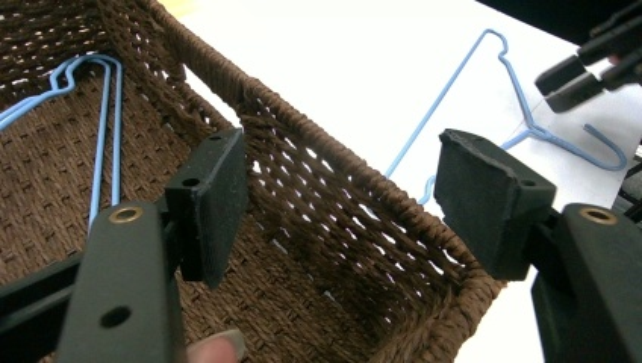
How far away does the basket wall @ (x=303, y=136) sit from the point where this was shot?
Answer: 0.161 meters.
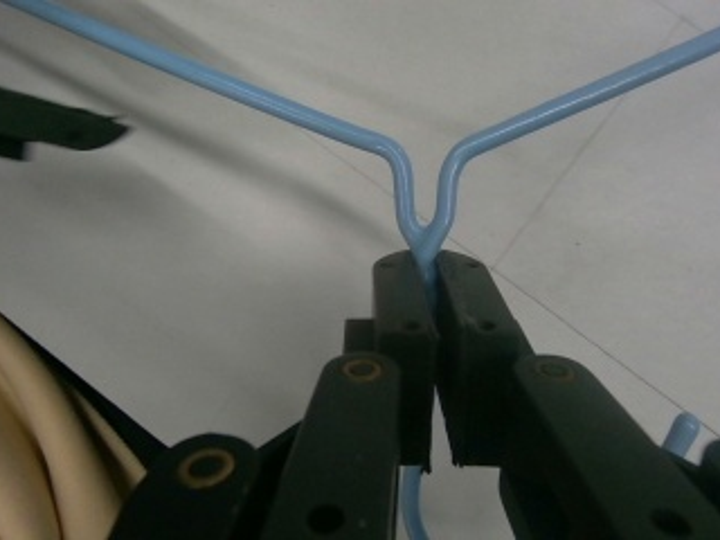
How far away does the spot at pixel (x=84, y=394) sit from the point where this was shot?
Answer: 0.228 meters.
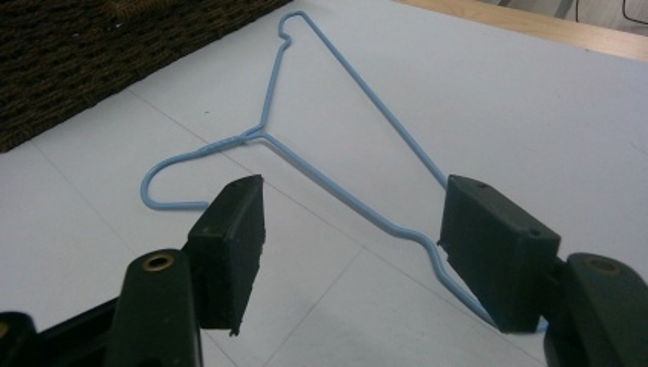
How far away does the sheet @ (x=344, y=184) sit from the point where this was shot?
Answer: 0.231 meters.
